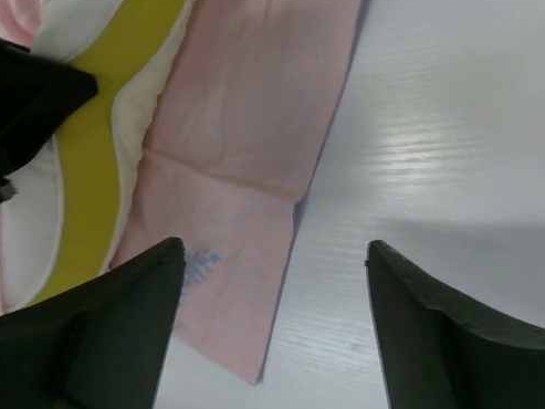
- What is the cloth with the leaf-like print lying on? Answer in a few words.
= a pale, shiny flat surface
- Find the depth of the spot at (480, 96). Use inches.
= 8.0
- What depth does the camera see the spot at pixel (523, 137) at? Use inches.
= 7.7
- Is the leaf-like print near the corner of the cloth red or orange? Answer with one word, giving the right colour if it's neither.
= Blue
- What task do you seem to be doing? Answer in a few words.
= handling fabric items
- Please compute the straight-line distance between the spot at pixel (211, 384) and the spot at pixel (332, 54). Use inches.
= 9.3
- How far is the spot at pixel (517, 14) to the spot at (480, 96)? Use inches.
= 1.6
